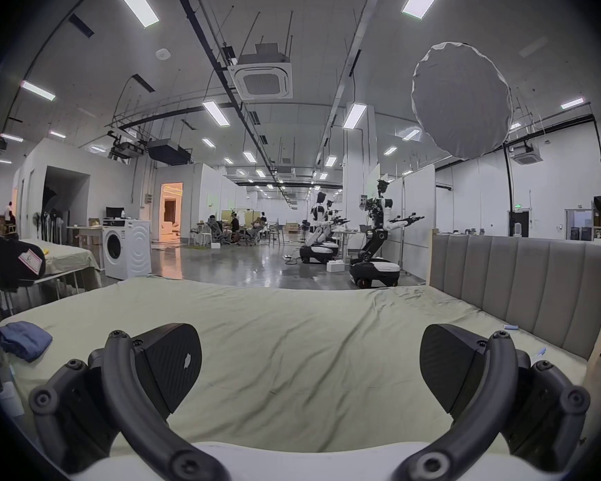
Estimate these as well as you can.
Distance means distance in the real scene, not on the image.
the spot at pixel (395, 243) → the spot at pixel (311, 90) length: 17.8 ft
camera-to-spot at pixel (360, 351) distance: 1.7 ft
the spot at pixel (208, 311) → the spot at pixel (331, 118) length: 21.2 ft
